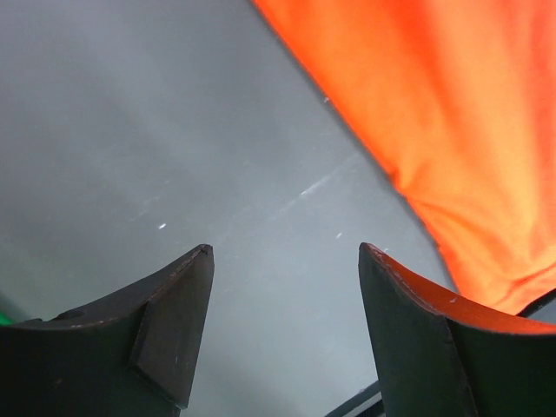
camera depth of the spot at (534, 168) ... 22.9 cm
camera proximity the spot at (289, 82) vs the spot at (387, 350) ... the spot at (387, 350)
line length the spot at (221, 201) to the spot at (289, 82) ... 8.4 cm
spatial distance the spot at (387, 350) to the spot at (349, 141) ... 14.1 cm
the spot at (221, 201) distance from lens ... 21.7 cm
closer to camera (the spot at (391, 271) vs the spot at (266, 109)) ... the spot at (391, 271)
d(the spot at (266, 109), the spot at (534, 168)) ... 18.6 cm
the spot at (349, 141) depth estimate ... 21.6 cm
